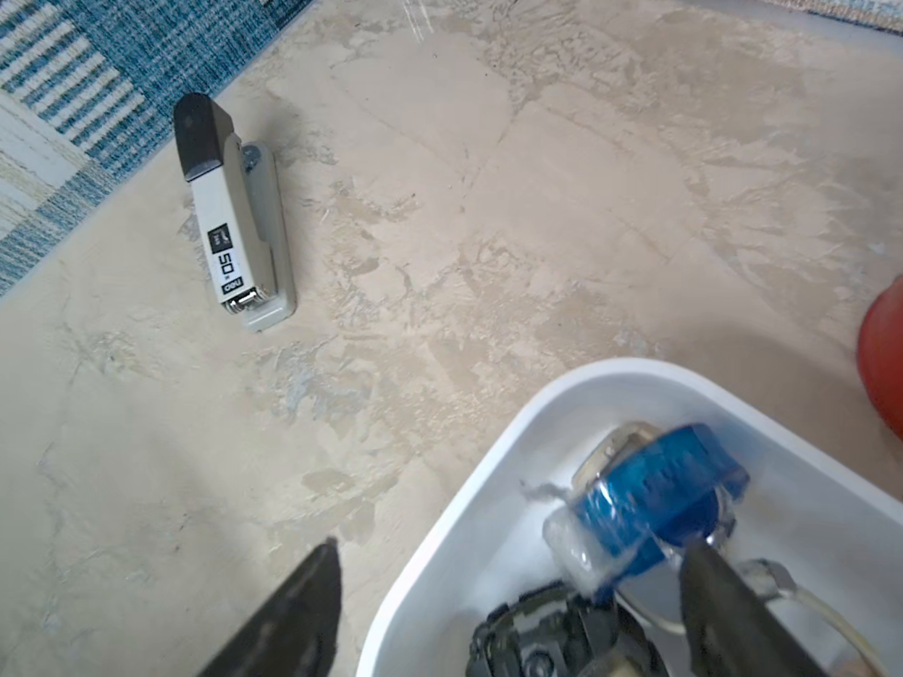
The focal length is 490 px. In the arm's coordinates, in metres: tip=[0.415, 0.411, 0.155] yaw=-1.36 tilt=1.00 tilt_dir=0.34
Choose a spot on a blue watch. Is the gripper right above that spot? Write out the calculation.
Blue watch: pixel (659, 495)
Where the gripper would land: (564, 592)
Gap right in the picture ≈ 0.034 m
Gap up in the picture ≈ 0.023 m
Picture right, in the arm's axes = (cos(yaw), sin(yaw)) = (cos(-1.36), sin(-1.36)) = (0.209, -0.978)
Picture up, in the arm's axes = (-sin(yaw), cos(yaw)) = (0.978, 0.209)
Move = gap right · picture right + gap up · picture up = 0.034 · (0.209, -0.978) + 0.023 · (0.978, 0.209) = (0.030, -0.028) m
Goal = tip + move = (0.415, 0.411) + (0.030, -0.028) = (0.445, 0.383) m
Distance to move = √(0.030² + (-0.028)²) = 0.041 m
Lined up (within 0.02 m)? 0.041 ≥ 0.02, so no
